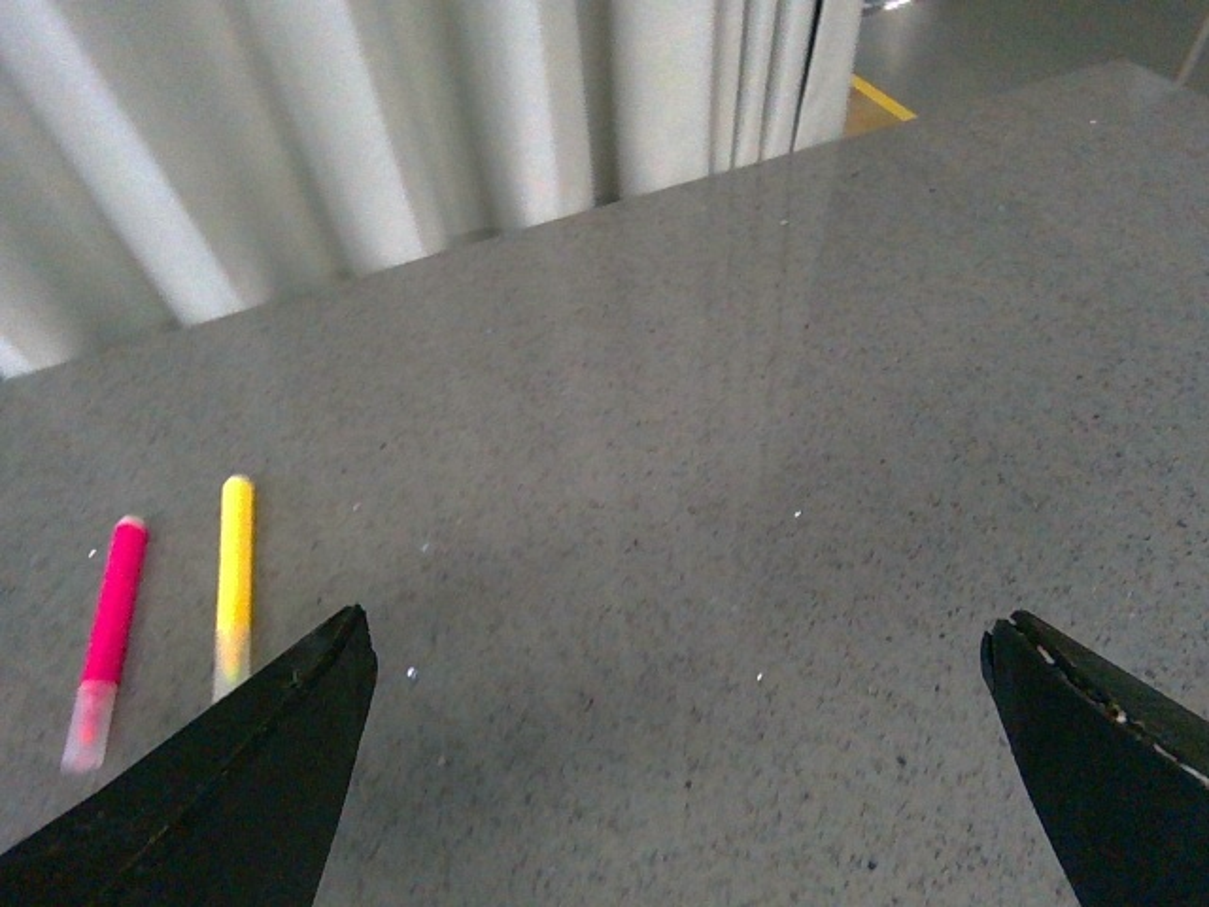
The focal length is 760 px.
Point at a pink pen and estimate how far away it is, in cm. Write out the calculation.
Position in the image: (119, 586)
Edges: (80, 771), (136, 518)
Span in the image = √((136 - 80)² + (771 - 518)²) = 259 px
Actual span ≈ 13.2 cm
Distance from the camera = focal length × actual span / span in the image = 760 × 13.2 / 259 = 38.7 cm
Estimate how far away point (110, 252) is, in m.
0.54
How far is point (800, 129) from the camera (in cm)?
62.0
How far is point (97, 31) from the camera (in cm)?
39.9
